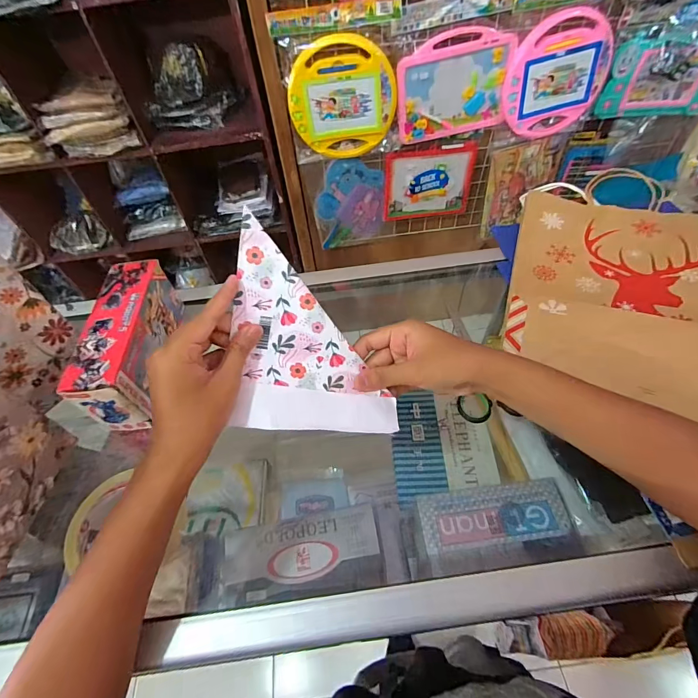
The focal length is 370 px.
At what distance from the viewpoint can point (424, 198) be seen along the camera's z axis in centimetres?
124.2

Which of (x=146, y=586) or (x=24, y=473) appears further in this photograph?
(x=24, y=473)

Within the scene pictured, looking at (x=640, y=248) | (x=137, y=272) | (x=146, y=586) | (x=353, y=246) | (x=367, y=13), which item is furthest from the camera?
(x=353, y=246)

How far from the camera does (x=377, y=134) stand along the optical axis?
3.462 ft

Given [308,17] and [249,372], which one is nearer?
[249,372]

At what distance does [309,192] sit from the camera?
1.22 m

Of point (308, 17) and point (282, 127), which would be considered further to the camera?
point (282, 127)

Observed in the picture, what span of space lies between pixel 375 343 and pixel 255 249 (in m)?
0.12

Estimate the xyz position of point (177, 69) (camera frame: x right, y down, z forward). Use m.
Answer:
(-0.477, -0.778, 1.030)

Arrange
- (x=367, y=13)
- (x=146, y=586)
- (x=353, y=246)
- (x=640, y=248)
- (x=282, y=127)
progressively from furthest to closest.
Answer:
(x=353, y=246) > (x=282, y=127) > (x=367, y=13) > (x=640, y=248) > (x=146, y=586)

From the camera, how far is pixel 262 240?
11.25 inches

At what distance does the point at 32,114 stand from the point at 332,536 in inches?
52.00

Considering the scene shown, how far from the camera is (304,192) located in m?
1.22

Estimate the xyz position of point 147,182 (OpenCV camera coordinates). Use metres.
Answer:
(-0.696, -0.574, 1.276)

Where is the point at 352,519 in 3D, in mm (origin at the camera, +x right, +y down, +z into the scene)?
(4, 195, 422)

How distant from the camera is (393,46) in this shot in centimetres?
89.1

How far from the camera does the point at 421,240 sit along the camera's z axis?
4.619 feet

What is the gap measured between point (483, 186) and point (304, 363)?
1.18 meters

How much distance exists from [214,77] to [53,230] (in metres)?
0.77

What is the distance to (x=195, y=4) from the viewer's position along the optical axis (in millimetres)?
1080

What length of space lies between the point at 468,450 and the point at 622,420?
303 millimetres

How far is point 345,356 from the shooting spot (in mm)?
316

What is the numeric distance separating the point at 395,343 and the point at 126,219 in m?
1.36
